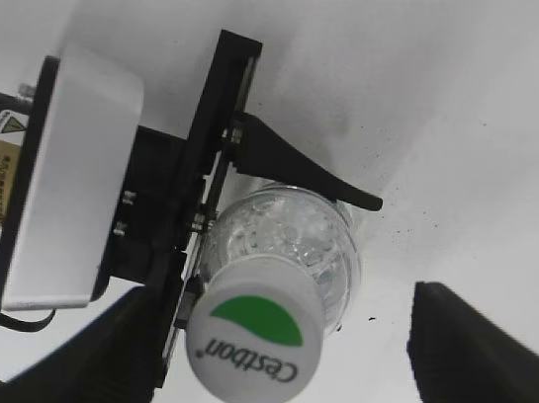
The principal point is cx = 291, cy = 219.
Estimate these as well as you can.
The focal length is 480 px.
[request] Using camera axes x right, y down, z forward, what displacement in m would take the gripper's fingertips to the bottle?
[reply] (-0.001, -0.013, -0.005)
